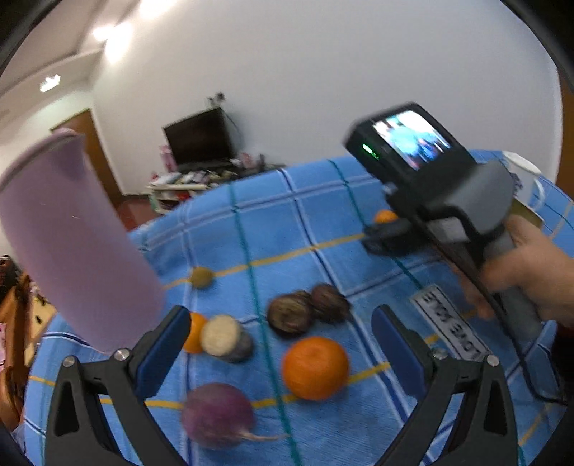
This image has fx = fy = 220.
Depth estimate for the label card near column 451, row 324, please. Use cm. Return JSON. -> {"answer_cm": 14.0}
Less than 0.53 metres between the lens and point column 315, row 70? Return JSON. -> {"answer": false}
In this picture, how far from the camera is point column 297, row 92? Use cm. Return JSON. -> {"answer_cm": 114.6}
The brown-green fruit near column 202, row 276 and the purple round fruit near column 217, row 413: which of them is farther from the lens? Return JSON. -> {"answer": "brown-green fruit"}
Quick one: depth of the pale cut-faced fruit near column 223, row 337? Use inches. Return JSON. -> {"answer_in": 5.9}
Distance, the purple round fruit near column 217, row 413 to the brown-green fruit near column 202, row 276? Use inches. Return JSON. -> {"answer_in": 6.4}
